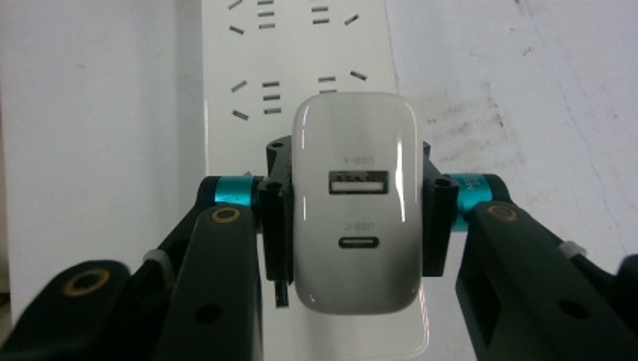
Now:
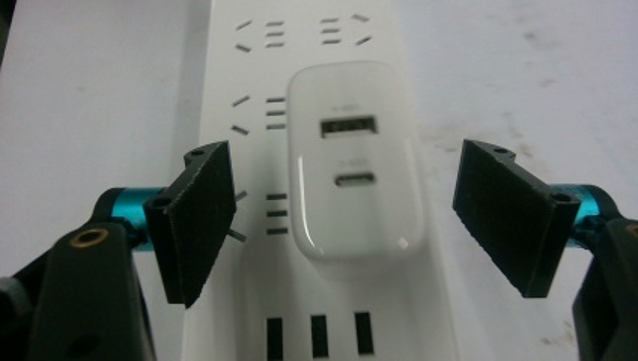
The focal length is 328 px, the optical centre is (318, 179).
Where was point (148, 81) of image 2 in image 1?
[146, 57]
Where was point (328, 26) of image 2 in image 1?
[317, 4]
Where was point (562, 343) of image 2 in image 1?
hidden
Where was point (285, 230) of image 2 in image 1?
hidden
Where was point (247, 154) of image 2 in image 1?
[249, 138]
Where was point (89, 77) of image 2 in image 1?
[88, 53]
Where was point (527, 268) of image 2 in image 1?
on the gripper
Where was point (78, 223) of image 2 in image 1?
[104, 195]
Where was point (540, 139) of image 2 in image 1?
[514, 108]
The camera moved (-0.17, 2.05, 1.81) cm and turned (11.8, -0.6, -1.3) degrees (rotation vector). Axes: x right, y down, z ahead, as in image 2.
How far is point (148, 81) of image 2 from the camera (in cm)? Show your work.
In image 1: (146, 57)
Lens distortion: small
Without the rotation = (146, 57) rotated by (-11.8, 0.6, 1.3) degrees = (161, 126)
Parallax in y = 126 - 81 = 45 px
Pixels from centre = 126 - 179 = -53 px
Depth = (focal length × move down - pixels from centre × move ahead) / parallax = (328 × 2.05 - (-53) × 1.81) / 45 = (672.4 - (-95.93)) / 45 = 768.33 / 45 = 17.1 cm
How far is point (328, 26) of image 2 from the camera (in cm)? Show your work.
In image 1: (317, 4)
Lens distortion: small
Without the rotation = (317, 4) rotated by (-11.8, 0.6, 1.3) degrees = (323, 83)
Parallax in y = 83 - 26 = 57 px
Pixels from centre = 83 - 179 = -96 px
Depth = (focal length × move down - pixels from centre × move ahead) / parallax = (328 × 2.05 - (-96) × 1.81) / 57 = (672.4 - (-173.76)) / 57 = 846.16 / 57 = 14.8 cm
